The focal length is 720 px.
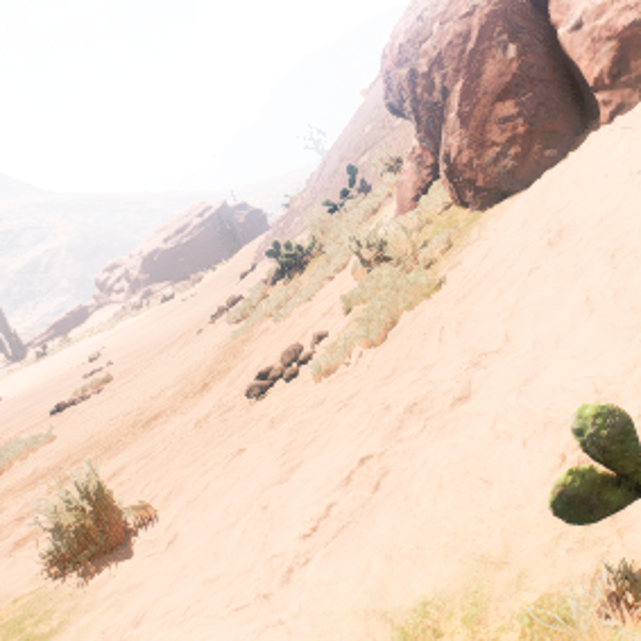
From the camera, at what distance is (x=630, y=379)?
2.49m

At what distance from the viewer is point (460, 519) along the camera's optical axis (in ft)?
8.01

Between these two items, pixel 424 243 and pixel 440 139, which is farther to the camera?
pixel 440 139

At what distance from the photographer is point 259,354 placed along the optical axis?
22.4 feet

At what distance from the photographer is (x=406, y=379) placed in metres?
3.87

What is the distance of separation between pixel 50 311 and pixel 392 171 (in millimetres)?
79131

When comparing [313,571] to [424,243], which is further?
[424,243]

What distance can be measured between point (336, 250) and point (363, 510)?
17.4 ft

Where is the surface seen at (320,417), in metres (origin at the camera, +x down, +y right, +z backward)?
(0.49, 0.02, -4.22)

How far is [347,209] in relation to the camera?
31.9 ft

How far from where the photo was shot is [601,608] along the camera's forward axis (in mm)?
1701

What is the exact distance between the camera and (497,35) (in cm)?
542

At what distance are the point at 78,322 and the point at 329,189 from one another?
151ft

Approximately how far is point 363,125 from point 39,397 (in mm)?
8316

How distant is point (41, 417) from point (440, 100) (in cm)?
841

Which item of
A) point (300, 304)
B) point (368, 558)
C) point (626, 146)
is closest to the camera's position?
point (368, 558)

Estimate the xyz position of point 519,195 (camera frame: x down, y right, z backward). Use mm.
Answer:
(-966, 1523, -5334)

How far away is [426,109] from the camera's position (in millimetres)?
6131

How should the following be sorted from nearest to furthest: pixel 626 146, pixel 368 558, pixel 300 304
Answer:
1. pixel 368 558
2. pixel 626 146
3. pixel 300 304

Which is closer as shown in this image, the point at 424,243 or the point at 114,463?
the point at 424,243

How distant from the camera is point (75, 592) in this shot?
3.86 metres

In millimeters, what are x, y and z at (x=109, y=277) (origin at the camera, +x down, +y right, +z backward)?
(-4018, -16677, -59654)

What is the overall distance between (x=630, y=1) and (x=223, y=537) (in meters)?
4.44
